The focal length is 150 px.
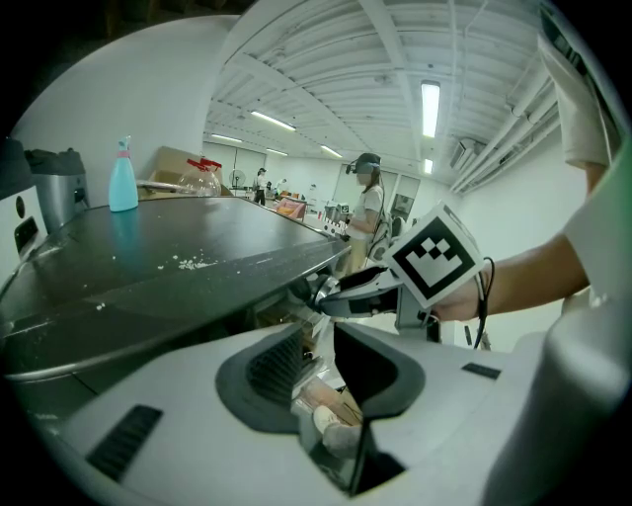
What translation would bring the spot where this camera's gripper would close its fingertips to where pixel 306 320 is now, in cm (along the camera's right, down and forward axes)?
(-2.5, 5.8, 11.1)

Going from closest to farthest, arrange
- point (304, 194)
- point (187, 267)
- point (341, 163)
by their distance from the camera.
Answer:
point (187, 267)
point (341, 163)
point (304, 194)

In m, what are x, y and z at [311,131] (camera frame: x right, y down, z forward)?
(-0.173, -3.437, 3.643)

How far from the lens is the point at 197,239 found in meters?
0.183

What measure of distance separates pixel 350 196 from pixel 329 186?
2.789 feet

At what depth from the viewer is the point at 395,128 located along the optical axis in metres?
2.378

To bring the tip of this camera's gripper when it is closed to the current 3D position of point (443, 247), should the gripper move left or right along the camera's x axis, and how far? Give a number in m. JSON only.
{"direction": "right", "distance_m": 0.091}

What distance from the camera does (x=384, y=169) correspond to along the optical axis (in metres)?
4.957

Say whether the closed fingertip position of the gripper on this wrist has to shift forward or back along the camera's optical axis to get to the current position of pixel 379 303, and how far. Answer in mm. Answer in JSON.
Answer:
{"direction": "forward", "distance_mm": 42}

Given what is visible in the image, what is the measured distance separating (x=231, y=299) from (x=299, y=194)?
597.1 cm

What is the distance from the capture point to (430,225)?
10.0cm

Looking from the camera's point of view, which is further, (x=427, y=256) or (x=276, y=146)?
(x=276, y=146)

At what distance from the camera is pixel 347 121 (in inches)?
107.00

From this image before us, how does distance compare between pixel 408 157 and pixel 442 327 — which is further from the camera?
pixel 408 157

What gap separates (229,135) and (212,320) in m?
6.887

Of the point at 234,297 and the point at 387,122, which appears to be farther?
the point at 387,122

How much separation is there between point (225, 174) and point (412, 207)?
729.6 centimetres

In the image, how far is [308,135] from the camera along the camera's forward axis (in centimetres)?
396.1

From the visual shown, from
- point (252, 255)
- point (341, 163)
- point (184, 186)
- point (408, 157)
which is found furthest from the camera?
point (341, 163)

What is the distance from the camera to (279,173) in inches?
222.15

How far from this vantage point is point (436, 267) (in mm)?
101

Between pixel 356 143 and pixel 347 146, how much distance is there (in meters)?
0.489

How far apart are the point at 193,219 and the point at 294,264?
24.0cm

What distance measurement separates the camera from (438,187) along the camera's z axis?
4.191 meters

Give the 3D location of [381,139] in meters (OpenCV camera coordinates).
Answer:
(1.638, -2.831, 3.118)

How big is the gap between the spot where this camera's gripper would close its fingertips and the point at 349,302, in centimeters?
6.1

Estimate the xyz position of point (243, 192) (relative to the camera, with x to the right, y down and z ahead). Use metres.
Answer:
(-3.034, -2.389, 5.506)
